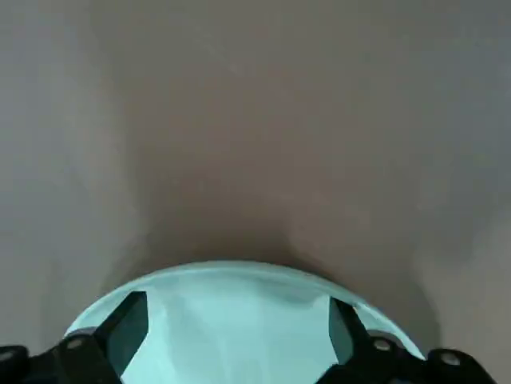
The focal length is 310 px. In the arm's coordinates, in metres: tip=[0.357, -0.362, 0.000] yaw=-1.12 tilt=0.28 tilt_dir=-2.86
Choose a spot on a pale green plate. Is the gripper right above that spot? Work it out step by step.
Pale green plate: at (235, 300)
Spot straight below the gripper: (240, 297)
Error right in the image ≈ -0.001 m
Error up in the image ≈ 0.002 m
Image right, in the arm's axes = (cos(yaw), sin(yaw)) = (cos(-1.12), sin(-1.12)) = (0.436, -0.900)
Image up, in the arm's axes = (-sin(yaw), cos(yaw)) = (0.900, 0.436)
Move = error right × image right + error up × image up = -0.001 × (0.436, -0.900) + 0.002 × (0.900, 0.436) = (0.001, 0.002) m
Goal = tip + move = (0.357, -0.362) + (0.001, 0.002) = (0.358, -0.360) m
Length of the move = √(0.001² + 0.002²) = 0.002 m
Lined up (within 0.02 m)? 0.002 < 0.02, so yes
